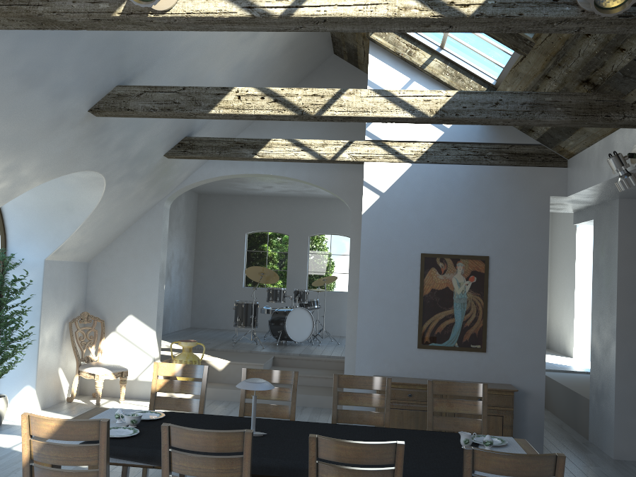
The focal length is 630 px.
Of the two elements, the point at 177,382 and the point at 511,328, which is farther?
the point at 511,328

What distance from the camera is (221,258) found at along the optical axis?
540 inches

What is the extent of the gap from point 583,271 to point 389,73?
6401mm

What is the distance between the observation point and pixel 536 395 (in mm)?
6785

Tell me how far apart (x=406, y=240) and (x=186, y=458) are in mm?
4360

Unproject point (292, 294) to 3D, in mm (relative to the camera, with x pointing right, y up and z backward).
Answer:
(-551, -1214, -13528)

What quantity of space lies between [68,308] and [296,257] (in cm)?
616

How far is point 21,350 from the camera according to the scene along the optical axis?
6788mm

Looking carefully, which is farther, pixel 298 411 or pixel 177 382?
pixel 298 411

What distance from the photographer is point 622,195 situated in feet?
21.7

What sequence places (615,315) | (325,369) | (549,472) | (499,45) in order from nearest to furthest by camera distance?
(549,472)
(499,45)
(615,315)
(325,369)

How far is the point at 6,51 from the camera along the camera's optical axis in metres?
4.05

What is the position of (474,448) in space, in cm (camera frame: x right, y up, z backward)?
(74, -100, -301)

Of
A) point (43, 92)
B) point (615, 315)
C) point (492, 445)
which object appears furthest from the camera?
point (615, 315)

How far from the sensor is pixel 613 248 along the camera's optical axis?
22.7 feet

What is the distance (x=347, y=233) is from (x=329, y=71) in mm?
5478

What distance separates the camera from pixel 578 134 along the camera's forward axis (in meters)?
6.13

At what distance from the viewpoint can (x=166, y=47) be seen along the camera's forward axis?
5.39 metres

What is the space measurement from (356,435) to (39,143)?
3.52m

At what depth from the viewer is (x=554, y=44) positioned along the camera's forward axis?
15.8 feet

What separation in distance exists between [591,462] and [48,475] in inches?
215

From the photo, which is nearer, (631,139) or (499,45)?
(631,139)

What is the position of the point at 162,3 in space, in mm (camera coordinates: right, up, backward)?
(-810, 1224, -3250)
